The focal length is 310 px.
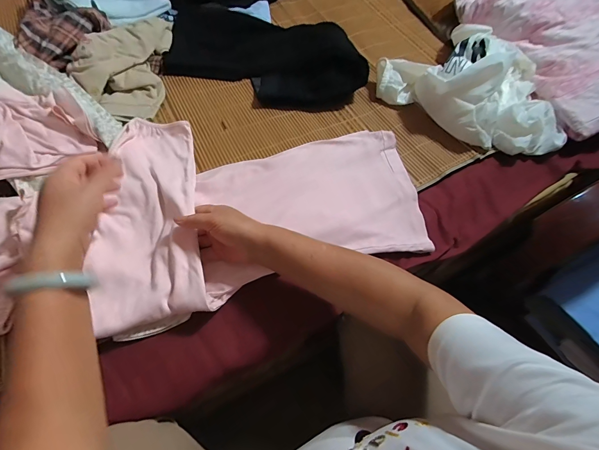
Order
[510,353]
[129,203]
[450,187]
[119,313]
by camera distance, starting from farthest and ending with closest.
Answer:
[450,187], [129,203], [119,313], [510,353]

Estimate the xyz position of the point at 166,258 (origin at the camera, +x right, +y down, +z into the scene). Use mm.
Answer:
(-191, 48, 449)

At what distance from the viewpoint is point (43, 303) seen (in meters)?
0.288

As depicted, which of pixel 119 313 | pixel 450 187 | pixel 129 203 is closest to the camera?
pixel 119 313

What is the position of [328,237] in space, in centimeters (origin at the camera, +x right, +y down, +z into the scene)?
(4.8, 1.9, 49.9)

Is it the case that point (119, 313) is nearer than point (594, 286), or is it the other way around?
point (119, 313)

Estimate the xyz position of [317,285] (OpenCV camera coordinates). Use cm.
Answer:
(2.5, 8.0, 40.8)

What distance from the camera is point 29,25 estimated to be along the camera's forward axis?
2.090 feet

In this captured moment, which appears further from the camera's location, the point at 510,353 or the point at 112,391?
the point at 112,391

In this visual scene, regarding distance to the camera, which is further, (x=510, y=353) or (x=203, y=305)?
(x=203, y=305)

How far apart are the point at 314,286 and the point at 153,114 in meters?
0.490

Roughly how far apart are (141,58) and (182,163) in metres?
0.307

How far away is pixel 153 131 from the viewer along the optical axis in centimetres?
59.8

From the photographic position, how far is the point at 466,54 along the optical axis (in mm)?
642

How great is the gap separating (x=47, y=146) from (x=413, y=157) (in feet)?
2.164

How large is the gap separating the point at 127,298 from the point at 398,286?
1.189 ft

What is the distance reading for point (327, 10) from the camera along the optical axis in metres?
0.893

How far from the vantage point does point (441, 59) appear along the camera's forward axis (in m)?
0.805

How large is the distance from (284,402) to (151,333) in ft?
1.464

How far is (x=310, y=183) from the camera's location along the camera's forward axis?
21.79 inches

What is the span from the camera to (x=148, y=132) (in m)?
0.593

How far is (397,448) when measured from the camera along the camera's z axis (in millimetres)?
279

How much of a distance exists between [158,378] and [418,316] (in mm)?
336
